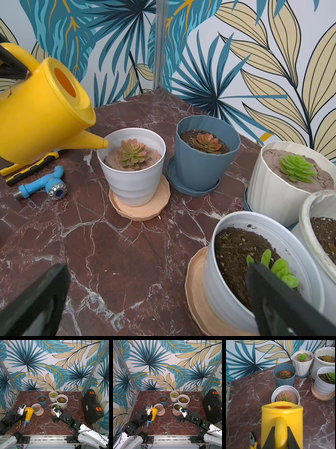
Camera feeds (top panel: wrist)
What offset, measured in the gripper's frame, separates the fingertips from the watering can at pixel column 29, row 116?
0.16 meters to the left, then 0.03 meters up, then 0.17 meters forward.
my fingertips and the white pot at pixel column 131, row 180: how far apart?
0.23 meters.
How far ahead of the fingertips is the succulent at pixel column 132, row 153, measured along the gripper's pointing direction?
0.27 meters.
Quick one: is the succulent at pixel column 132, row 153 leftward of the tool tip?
Yes.
